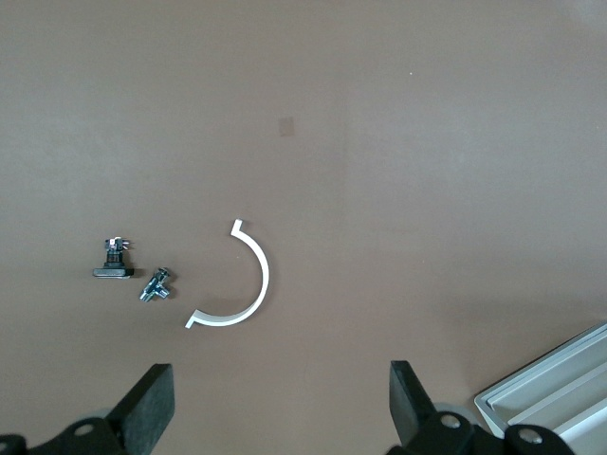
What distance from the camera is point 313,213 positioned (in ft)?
1.950

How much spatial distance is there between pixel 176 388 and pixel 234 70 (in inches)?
20.82

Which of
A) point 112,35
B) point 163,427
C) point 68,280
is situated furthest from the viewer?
point 68,280

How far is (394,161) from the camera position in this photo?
1.933 ft

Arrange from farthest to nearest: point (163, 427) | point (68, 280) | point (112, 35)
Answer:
point (68, 280) > point (112, 35) > point (163, 427)

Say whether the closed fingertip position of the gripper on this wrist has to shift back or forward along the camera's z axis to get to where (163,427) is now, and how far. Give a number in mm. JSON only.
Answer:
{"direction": "back", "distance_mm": 23}

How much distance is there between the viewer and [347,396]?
0.631m

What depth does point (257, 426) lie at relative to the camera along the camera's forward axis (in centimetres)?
63.1

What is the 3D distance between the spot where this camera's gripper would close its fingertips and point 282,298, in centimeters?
44.7

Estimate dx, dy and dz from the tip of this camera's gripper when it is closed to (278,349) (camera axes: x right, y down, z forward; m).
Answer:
(-0.037, 0.136, 0.453)

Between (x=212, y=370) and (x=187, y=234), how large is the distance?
0.233 m

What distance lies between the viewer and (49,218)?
582mm

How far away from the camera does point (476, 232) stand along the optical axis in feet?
1.988

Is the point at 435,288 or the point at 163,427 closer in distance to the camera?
the point at 163,427

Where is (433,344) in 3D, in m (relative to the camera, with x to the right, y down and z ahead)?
(0.217, 0.193, 0.625)

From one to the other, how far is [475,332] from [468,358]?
49 millimetres

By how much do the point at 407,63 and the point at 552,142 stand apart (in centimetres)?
27.1

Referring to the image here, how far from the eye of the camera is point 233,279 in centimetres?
60.2

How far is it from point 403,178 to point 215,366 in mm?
440

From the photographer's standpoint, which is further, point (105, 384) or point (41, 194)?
point (105, 384)

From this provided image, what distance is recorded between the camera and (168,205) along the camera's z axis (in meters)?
0.585

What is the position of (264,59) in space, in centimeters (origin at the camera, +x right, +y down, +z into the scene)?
(-6.6, -26.7, 56.6)

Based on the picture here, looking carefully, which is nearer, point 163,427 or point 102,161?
point 163,427

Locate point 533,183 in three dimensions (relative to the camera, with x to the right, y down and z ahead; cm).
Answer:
(37.3, -7.9, 60.0)

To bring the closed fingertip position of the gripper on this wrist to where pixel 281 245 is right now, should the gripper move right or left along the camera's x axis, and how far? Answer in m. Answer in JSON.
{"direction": "left", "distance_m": 0.031}

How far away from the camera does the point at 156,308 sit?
1.979 feet

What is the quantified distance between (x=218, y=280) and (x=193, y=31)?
389 millimetres
